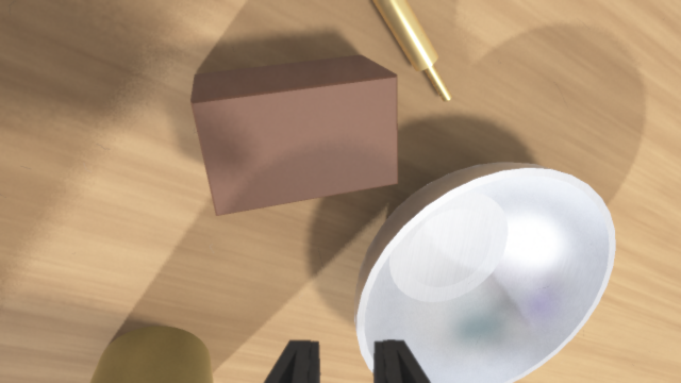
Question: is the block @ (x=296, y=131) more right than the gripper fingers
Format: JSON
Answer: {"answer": false}

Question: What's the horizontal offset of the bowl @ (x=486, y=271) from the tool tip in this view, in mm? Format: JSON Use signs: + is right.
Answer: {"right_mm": 71}

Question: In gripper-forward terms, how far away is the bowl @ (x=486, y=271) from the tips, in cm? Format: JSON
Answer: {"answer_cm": 12.2}

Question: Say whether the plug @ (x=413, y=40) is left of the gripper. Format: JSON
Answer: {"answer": false}

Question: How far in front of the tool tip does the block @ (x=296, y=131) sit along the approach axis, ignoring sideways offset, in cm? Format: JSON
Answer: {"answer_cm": 6.4}

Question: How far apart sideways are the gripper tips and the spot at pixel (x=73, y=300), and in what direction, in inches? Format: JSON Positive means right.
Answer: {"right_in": -4.2}

